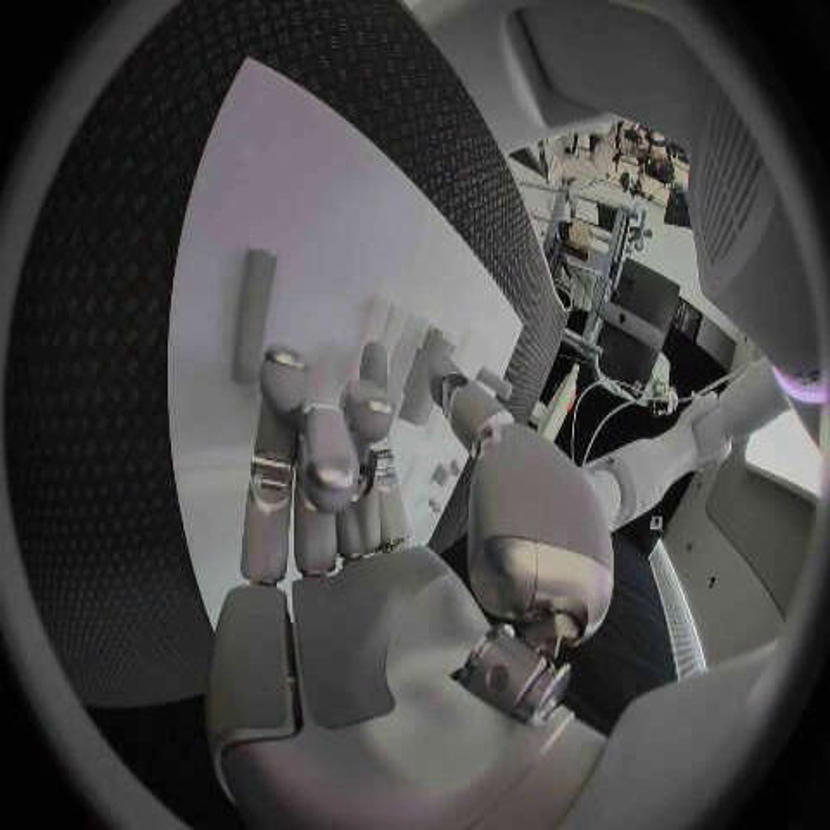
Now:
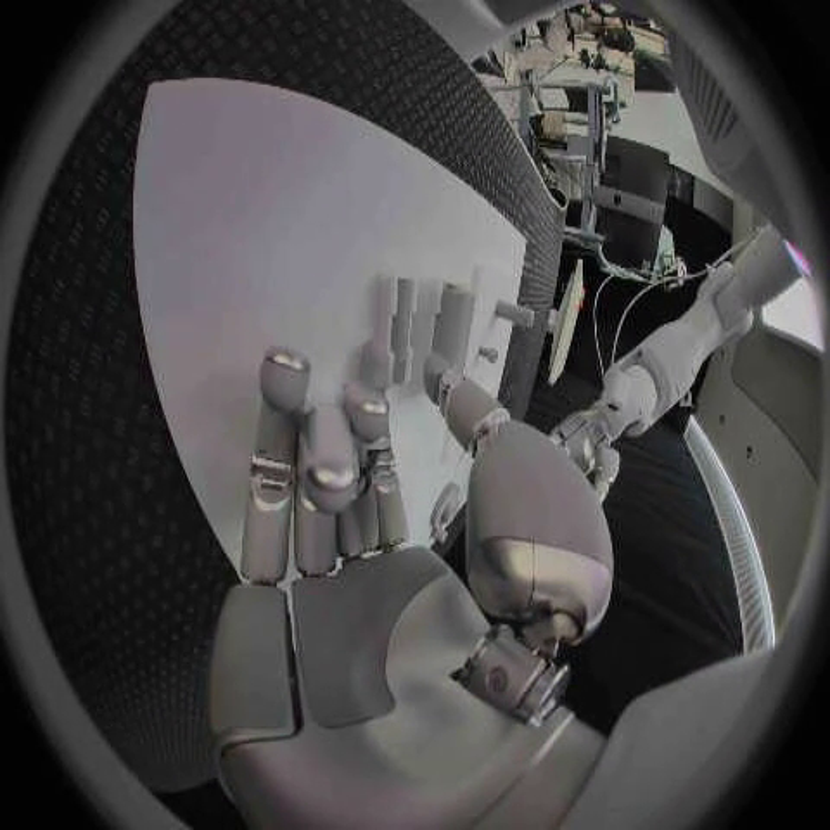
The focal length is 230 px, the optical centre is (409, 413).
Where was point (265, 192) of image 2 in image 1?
[302, 187]
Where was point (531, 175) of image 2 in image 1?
[539, 265]
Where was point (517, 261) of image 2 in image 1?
[510, 341]
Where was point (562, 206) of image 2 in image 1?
[566, 307]
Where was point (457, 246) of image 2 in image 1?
[452, 301]
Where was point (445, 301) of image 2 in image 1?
[429, 342]
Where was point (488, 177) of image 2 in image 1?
[496, 253]
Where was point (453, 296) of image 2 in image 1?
[438, 341]
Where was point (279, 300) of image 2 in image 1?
[287, 276]
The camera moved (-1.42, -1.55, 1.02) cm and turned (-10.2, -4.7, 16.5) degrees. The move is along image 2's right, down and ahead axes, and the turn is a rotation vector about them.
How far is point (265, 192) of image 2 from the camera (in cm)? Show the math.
Match in image 1: (302, 187)
Lens distortion: too large to triangulate
Depth by eye ≈ 6.6 cm
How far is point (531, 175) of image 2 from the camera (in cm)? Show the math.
Match in image 1: (539, 265)
Lens distortion: too large to triangulate
Depth by eye ≈ 24.3 cm
